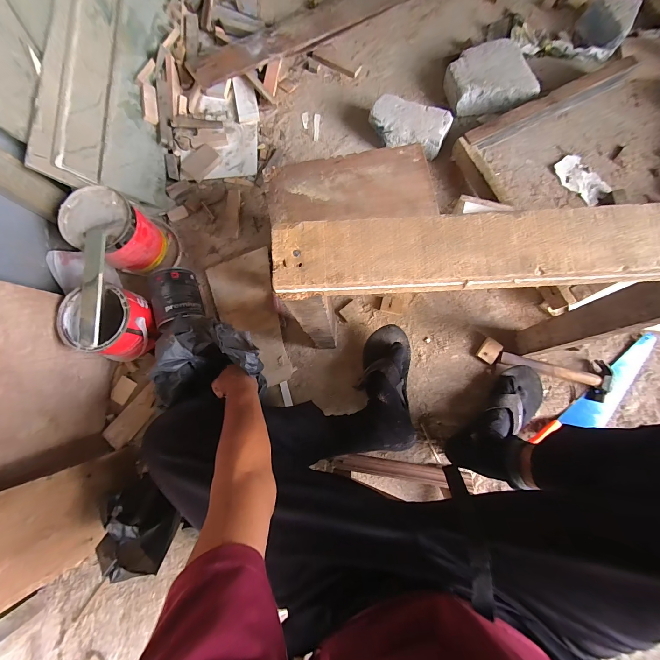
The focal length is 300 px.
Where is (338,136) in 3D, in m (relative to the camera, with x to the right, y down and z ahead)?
(0.025, -0.552, 0.846)

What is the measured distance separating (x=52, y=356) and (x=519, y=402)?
994 mm

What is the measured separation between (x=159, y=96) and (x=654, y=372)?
1.446 m

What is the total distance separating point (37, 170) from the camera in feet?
2.065

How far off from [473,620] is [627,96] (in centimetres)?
128.1

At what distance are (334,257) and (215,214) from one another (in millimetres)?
703

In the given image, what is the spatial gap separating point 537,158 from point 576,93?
17.3cm

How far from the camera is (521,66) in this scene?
30.66 inches

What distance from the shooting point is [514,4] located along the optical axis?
90.4 centimetres

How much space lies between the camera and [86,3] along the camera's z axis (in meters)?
0.745

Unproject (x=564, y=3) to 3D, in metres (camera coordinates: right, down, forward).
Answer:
(0.697, -0.968, 0.881)

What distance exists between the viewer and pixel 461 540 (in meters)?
0.369

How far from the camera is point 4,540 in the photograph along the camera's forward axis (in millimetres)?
475

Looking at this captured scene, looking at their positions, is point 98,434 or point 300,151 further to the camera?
point 300,151

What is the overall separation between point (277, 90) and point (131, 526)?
44.59 inches

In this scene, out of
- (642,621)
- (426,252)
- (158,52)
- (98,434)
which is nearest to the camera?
(426,252)

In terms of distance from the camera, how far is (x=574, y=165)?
0.793 metres

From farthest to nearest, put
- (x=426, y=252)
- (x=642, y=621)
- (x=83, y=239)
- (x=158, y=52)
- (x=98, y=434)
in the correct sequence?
(x=158, y=52) > (x=98, y=434) > (x=83, y=239) > (x=642, y=621) > (x=426, y=252)

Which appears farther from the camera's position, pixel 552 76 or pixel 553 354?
pixel 552 76

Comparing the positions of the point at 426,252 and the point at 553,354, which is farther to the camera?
the point at 553,354

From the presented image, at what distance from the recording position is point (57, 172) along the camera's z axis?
649 mm

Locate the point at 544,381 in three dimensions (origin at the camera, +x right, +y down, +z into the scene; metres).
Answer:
(0.517, 0.123, 0.715)

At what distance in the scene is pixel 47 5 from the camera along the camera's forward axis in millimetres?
679
